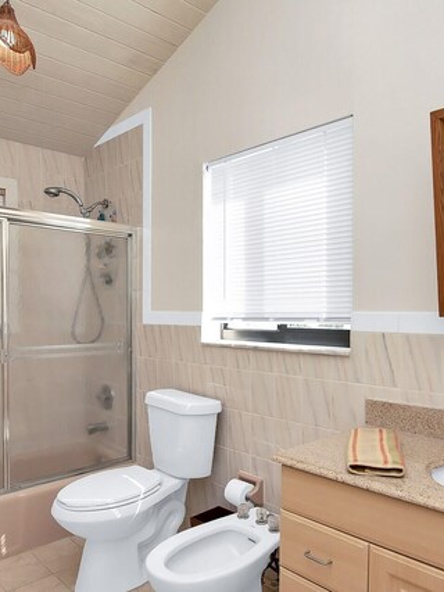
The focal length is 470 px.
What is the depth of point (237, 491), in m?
2.00
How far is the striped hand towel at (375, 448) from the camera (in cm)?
131.1
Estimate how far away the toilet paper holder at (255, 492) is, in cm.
204.3
